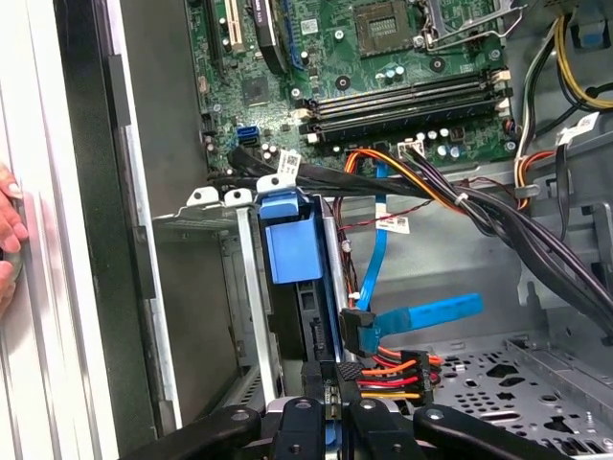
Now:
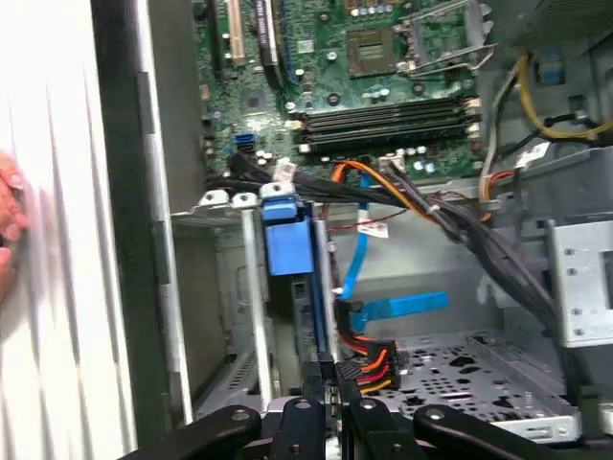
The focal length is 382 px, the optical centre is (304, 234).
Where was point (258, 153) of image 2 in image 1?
[263, 147]
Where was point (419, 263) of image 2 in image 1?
[447, 259]
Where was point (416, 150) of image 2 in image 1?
[438, 134]
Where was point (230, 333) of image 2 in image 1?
[241, 344]
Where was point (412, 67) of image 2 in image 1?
[429, 41]
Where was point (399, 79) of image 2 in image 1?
[416, 55]
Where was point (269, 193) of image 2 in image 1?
[267, 187]
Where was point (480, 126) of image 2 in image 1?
[511, 101]
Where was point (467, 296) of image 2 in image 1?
[505, 296]
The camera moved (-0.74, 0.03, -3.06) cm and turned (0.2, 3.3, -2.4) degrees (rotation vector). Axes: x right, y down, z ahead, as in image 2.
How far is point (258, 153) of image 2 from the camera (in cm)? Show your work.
In image 1: (263, 147)
Lens distortion: small
Corrected for the turn = (263, 147) rotated by (-0.2, -3.3, 2.4) degrees = (244, 146)
Disparity in x = 244 - 258 = -14 px
Pixels from centre = 244 - 304 = -60 px
Depth = (focal length × move right - pixels from centre × move ahead) / disparity = (382 × (-0.74) - (-60) × (-3.06)) / (-14) = (-282.68 - 183.6) / (-14) = -466.28 / (-14) = 33.3 cm
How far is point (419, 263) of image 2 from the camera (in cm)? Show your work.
In image 1: (447, 259)
Lens distortion: small
Corrected for the turn = (447, 259) rotated by (-0.2, -3.3, 2.4) degrees = (421, 265)
Disparity in x = 421 - 419 = 2 px, too small to triangulate
Depth ≈ 34.9 cm
